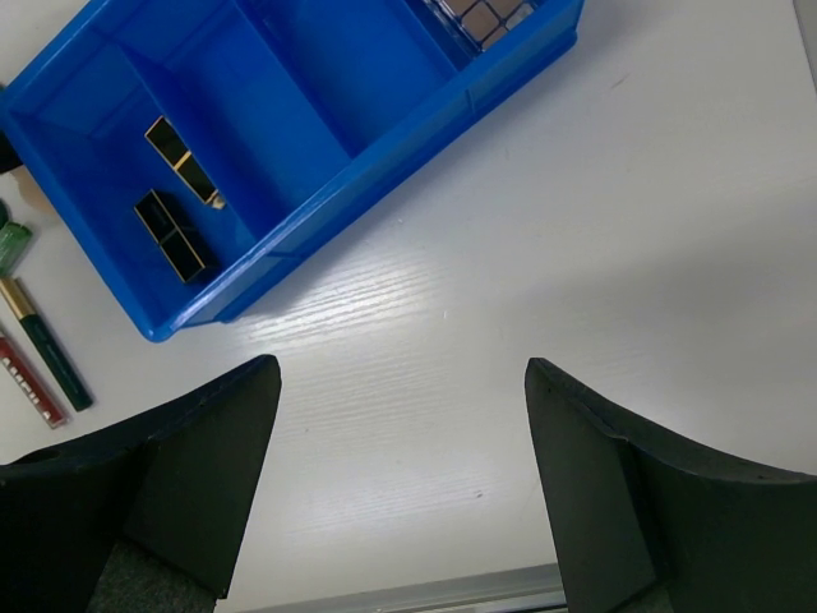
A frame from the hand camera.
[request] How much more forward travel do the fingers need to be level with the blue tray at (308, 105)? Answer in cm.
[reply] Approximately 27.0 centimeters
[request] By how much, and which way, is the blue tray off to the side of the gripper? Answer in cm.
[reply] Left: 7.9 centimeters
